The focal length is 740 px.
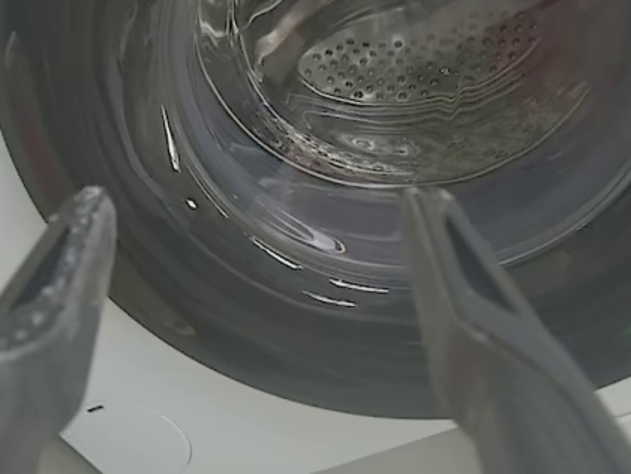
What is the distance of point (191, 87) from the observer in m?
0.470

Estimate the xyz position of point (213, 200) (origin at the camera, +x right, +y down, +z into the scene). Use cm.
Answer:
(-6.9, -2.5, 49.6)

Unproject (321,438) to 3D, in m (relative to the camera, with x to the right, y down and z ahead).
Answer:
(0.004, 0.174, 0.658)

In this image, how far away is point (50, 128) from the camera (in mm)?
442

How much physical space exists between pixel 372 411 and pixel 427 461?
96.8 cm

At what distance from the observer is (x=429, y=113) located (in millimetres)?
506

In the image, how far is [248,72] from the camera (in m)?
0.492

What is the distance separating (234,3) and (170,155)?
0.106 meters

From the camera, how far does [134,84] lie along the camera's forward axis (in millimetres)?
445

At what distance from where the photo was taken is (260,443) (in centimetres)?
67.1

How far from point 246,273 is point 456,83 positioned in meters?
0.191

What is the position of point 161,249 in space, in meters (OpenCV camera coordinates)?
(-0.103, 0.008, 0.490)

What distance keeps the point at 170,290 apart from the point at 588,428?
0.449 metres

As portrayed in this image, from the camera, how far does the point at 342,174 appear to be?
0.538 metres

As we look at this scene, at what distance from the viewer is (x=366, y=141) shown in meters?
0.524

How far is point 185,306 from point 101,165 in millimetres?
114

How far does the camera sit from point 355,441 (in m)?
0.659
